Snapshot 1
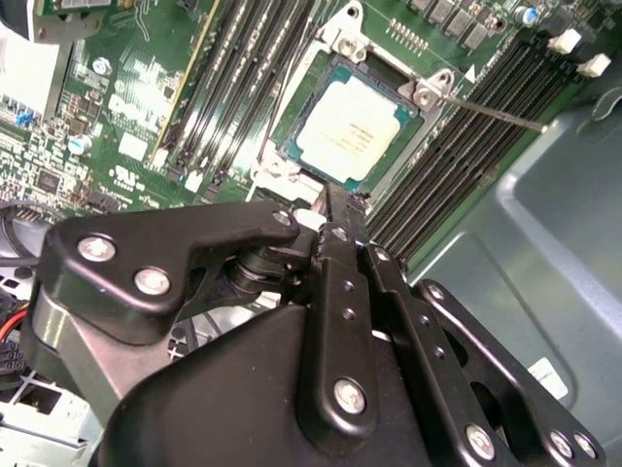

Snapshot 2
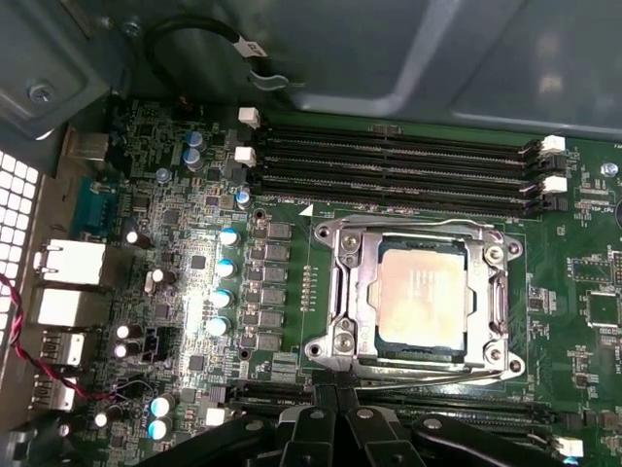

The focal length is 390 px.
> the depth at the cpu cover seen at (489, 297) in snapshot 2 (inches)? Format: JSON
{"estimate_in": 7.0}
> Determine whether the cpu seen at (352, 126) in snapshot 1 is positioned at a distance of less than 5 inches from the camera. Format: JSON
{"estimate": false}
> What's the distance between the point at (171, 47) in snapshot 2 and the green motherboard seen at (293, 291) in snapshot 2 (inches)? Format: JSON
{"estimate_in": 4.7}
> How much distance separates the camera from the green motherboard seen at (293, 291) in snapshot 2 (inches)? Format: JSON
{"estimate_in": 7.2}
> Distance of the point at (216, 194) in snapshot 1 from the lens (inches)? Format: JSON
{"estimate_in": 8.9}
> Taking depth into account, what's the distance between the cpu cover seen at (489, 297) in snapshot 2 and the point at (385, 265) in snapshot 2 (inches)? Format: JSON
{"estimate_in": 2.0}
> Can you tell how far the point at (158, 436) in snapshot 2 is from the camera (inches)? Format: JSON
{"estimate_in": 6.4}
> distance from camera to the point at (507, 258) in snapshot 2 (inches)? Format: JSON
{"estimate_in": 7.4}
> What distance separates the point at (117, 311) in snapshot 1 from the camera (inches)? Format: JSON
{"estimate_in": 2.5}
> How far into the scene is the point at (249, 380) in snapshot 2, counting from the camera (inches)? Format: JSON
{"estimate_in": 6.8}
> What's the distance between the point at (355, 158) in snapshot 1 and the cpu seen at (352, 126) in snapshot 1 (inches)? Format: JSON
{"estimate_in": 0.7}
